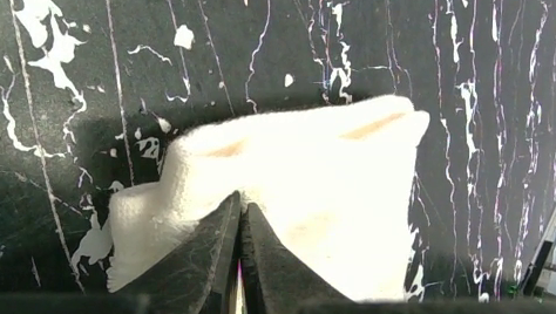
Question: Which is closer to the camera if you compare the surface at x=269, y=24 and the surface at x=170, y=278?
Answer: The closer one is the surface at x=170, y=278.

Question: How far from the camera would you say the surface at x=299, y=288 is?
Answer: Its depth is about 8.4 centimetres.

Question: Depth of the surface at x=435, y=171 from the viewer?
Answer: Maybe 29.9 centimetres.

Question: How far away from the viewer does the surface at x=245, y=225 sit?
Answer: It's roughly 12.0 centimetres from the lens.

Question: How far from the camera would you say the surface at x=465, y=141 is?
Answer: 33.1 centimetres or so.

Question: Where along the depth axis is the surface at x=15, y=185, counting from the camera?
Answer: Depth: 10.1 centimetres.

